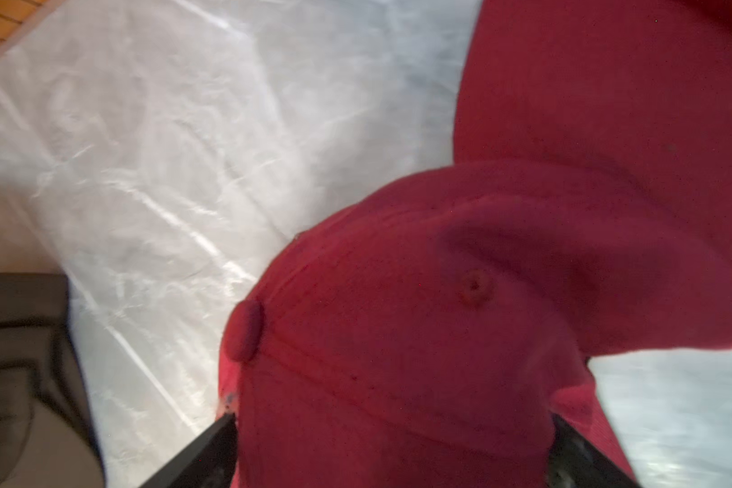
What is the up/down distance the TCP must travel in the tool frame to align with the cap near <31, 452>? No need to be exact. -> 0.17 m down.
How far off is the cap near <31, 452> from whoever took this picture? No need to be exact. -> 0.26 m.
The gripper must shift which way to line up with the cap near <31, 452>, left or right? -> Left.
